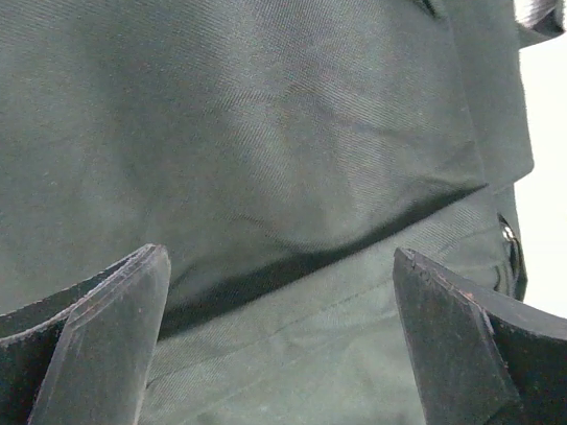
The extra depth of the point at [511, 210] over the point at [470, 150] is 6.6 cm.
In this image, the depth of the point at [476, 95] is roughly 22.5 cm.
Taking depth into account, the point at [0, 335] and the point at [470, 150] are 20.4 cm apart.
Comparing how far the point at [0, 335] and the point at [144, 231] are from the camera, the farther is the point at [144, 231].
